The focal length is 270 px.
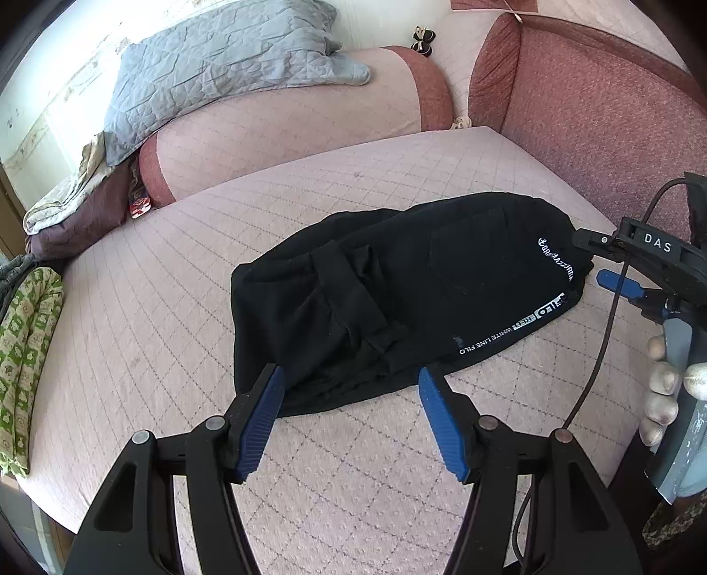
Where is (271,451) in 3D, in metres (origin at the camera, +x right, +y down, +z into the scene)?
(-0.067, 0.128, 0.193)

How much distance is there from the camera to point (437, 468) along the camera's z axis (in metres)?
0.169

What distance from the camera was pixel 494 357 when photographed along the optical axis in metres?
0.214

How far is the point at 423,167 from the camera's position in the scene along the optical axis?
42.2 centimetres

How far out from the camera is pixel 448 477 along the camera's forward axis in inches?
6.42

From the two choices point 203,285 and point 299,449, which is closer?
point 299,449

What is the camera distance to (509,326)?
21.6cm

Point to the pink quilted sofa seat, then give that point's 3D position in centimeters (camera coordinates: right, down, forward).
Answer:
[155,319], at (-27.3, 3.1, 30.5)

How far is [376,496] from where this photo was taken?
0.163m

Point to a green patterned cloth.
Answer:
(27,354)

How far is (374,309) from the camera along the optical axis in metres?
0.227

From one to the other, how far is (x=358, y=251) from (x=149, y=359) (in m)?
0.289

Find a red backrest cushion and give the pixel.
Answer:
[597, 102]

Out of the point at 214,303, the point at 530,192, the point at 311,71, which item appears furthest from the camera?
the point at 311,71

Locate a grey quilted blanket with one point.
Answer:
(212,67)

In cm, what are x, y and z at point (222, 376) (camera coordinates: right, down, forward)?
(-13.1, 8.0, 24.4)

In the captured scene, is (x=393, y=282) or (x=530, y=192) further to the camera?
(x=530, y=192)

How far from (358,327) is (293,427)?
4.02 inches

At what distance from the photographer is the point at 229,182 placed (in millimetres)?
530

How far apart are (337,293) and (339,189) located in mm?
239

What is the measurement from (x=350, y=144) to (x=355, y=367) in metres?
0.534
